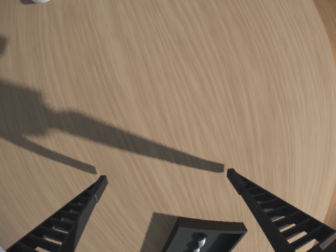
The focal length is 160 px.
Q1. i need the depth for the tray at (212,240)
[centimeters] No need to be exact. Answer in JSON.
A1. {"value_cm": 15}

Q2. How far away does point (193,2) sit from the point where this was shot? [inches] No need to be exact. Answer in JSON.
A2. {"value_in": 4}

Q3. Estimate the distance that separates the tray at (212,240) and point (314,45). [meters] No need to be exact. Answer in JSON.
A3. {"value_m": 0.27}

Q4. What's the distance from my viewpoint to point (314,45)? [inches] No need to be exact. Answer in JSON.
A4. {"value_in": 4}

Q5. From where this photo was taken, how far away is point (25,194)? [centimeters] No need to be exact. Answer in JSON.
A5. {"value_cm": 15}

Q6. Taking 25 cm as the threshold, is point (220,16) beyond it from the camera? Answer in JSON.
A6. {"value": false}

